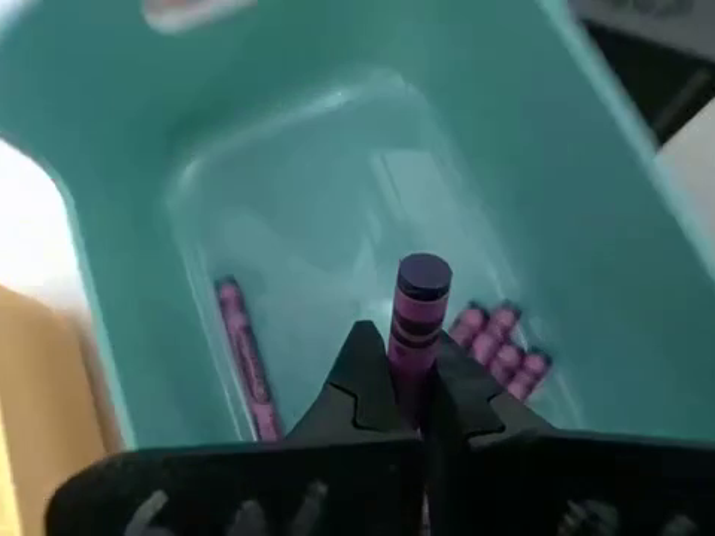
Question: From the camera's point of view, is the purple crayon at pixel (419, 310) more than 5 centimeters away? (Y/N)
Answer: Y

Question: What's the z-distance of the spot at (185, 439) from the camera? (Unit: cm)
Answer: about 14.7 centimeters

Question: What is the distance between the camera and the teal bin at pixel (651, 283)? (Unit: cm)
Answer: about 11.5 centimeters

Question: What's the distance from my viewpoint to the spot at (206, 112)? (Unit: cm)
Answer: about 18.5 centimeters

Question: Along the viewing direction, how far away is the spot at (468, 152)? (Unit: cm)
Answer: about 17.8 centimeters

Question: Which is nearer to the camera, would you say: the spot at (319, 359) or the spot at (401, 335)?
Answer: the spot at (401, 335)

